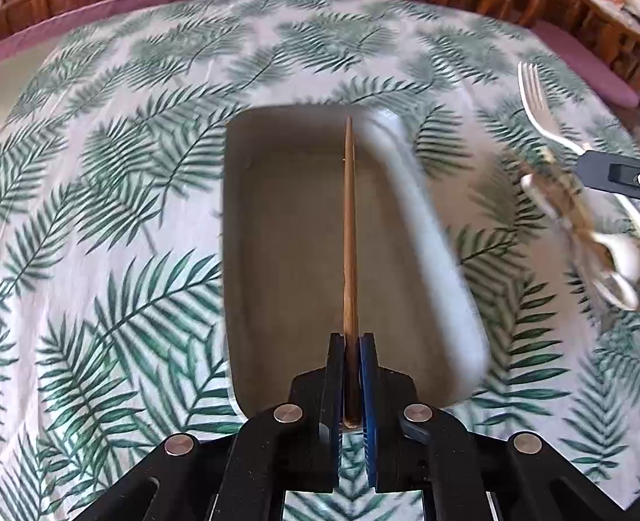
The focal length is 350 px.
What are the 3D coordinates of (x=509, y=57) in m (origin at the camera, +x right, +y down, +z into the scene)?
(0.311, -0.343, 0.456)

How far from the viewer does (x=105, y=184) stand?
10.04 inches

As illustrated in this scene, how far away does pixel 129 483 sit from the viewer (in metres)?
0.06

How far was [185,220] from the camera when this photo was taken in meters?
0.24

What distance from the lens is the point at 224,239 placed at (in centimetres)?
17.7

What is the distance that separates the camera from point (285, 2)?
0.47 meters

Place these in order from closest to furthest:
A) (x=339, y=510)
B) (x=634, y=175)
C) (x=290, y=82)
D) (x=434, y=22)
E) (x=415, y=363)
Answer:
(x=634, y=175) → (x=339, y=510) → (x=415, y=363) → (x=290, y=82) → (x=434, y=22)

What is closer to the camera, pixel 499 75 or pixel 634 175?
pixel 634 175

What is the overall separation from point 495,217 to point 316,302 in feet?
0.56

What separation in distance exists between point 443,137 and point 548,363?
0.746ft

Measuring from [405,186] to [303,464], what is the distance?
7.94 inches

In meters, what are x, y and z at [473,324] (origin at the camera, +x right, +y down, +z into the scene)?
(0.077, 0.033, 0.163)

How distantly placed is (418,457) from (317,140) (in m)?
0.24

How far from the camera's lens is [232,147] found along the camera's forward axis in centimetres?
22.3

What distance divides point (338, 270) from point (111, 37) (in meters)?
0.52

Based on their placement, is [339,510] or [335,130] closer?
[339,510]

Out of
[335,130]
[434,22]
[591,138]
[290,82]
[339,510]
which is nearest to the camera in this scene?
[339,510]

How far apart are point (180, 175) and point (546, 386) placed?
0.32 m

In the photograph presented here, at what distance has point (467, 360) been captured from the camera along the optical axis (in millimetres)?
172

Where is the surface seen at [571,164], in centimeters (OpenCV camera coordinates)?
(29.2, -11.3, 32.6)

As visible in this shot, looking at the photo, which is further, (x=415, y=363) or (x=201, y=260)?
(x=201, y=260)

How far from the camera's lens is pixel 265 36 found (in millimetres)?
392

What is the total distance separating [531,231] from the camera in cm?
26.6
